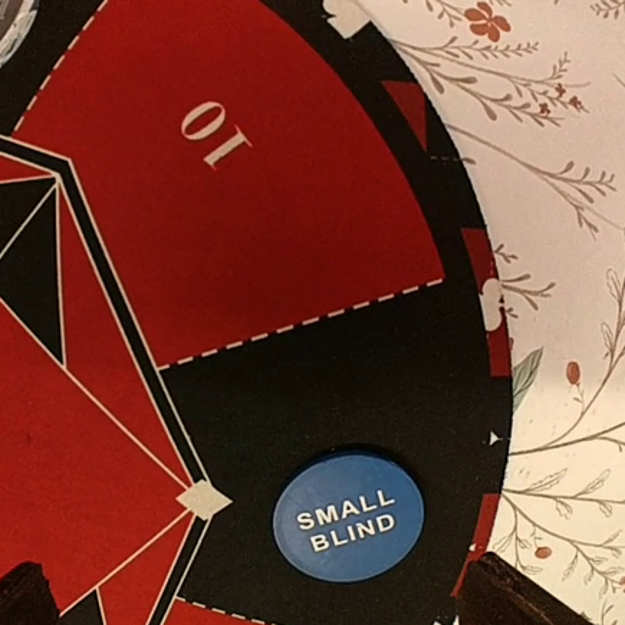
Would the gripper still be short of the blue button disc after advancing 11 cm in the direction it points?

No

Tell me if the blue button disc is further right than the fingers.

Yes

